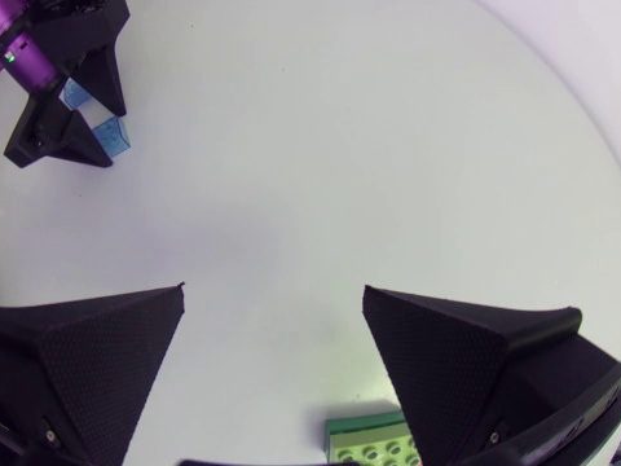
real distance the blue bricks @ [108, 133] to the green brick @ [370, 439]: 0.322 metres
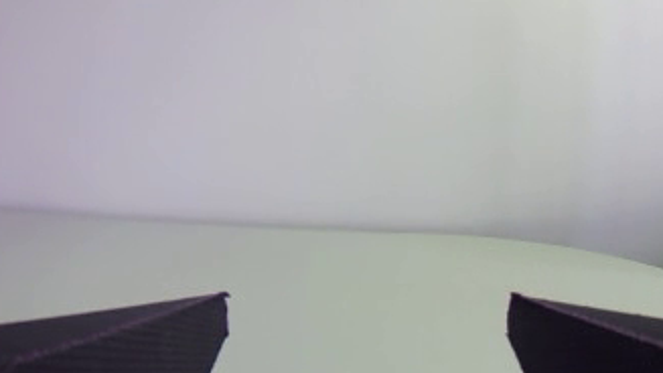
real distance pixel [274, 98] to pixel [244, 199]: 0.188 metres
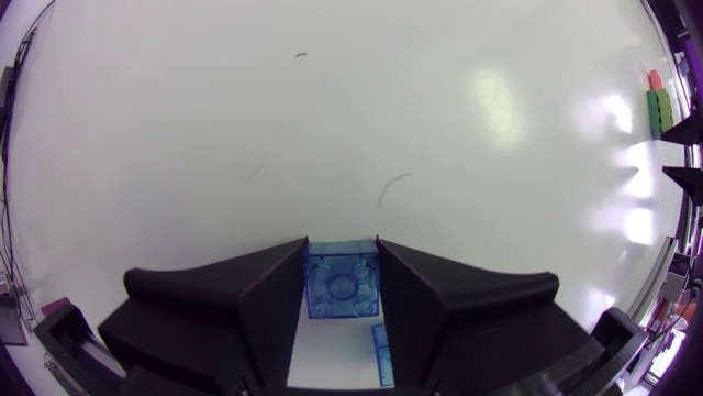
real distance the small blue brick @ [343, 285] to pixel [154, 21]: 0.202 metres
